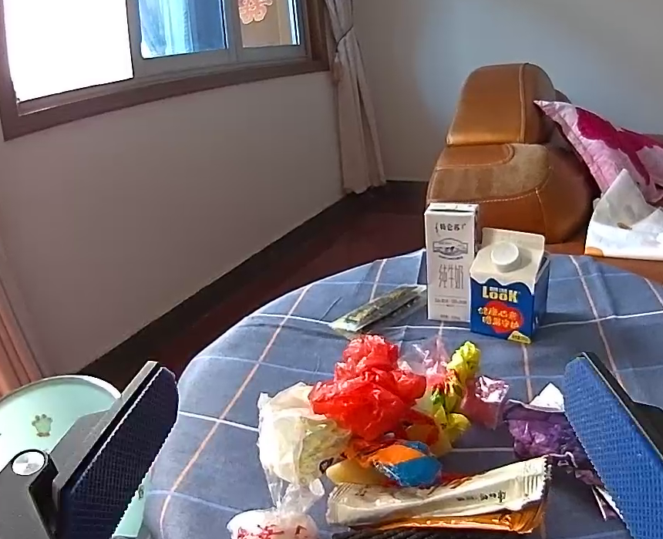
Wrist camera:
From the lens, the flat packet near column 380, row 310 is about 21.3 inches away.
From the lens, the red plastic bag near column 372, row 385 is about 11.5 inches away.
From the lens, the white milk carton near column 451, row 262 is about 19.7 inches away.
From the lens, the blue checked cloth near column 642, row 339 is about 16.3 inches away.
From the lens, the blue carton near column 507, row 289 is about 18.1 inches away.
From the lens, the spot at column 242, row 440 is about 15.1 inches away.
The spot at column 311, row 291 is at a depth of 24.4 inches.
